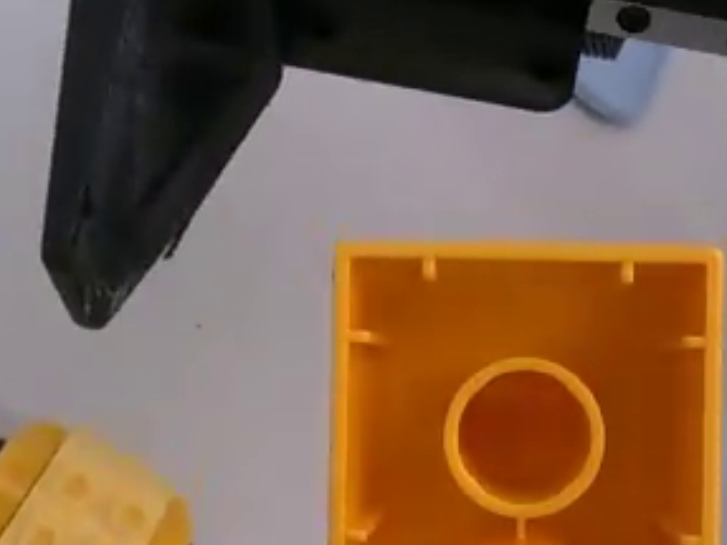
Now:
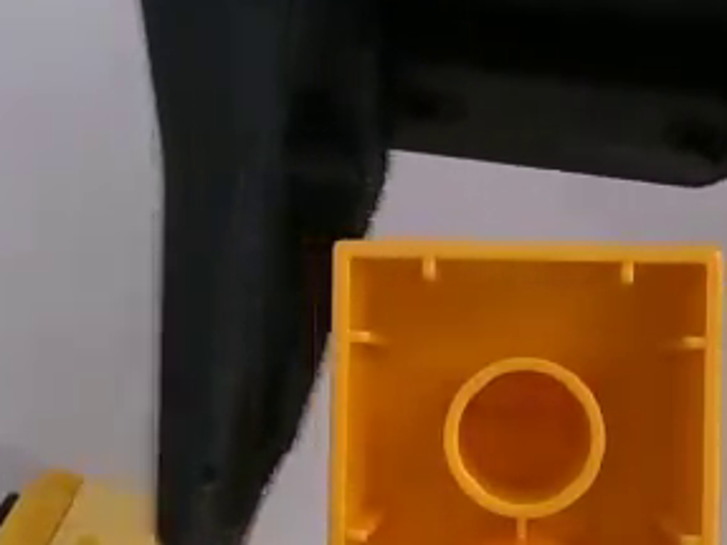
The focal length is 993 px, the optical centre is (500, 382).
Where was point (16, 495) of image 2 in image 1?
[3, 441]
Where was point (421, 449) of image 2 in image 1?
moved
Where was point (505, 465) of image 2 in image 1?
moved
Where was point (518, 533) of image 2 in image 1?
moved
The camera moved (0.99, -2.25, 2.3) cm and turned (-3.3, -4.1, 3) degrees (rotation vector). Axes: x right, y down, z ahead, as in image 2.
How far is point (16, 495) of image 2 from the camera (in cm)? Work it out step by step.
In image 1: (3, 441)
Lens distortion: small
Without the rotation = (3, 441) rotated by (3.3, 4.1, -3) degrees = (92, 406)
Disparity in y = 406 - 495 = -89 px
Pixels from centre = 406 - 382 = 24 px
Depth = (focal length · move down - pixels from centre · move ahead) / disparity = (993 · (-2.25) - 24 · 2.3) / (-89) = (-2234.25 - 55.2) / (-89) = -2289.45 / (-89) = 25.7 cm
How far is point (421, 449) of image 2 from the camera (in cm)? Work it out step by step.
In image 1: it moved, so can't triangulate
Estimated depth ≈ 9.1 cm
